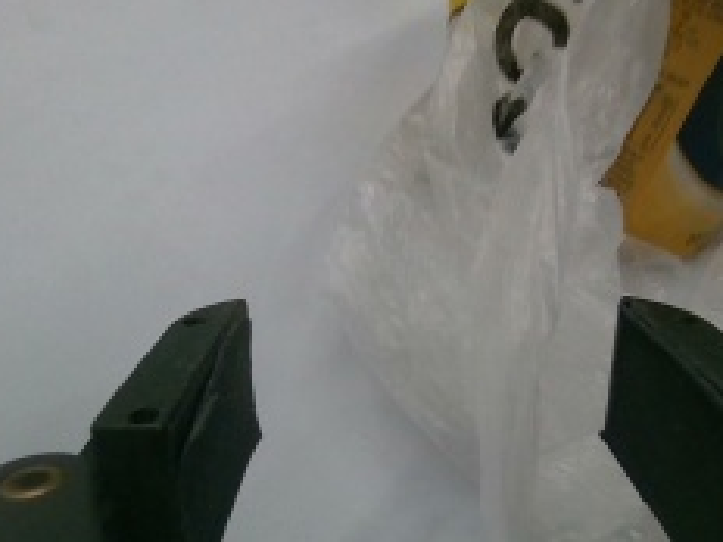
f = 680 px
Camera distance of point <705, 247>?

23.7 centimeters.

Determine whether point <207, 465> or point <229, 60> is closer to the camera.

That's point <207, 465>.

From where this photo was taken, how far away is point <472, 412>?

I'd estimate 19.7 centimeters.

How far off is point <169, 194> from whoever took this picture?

Depth: 25.0 centimeters.

